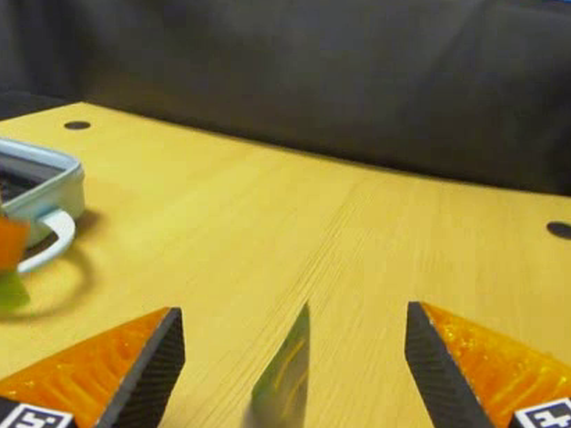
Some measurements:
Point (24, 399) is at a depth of 9cm.
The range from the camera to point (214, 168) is 68cm.
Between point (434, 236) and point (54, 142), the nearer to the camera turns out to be point (434, 236).
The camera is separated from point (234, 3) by 68cm.
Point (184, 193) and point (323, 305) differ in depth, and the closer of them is point (323, 305).
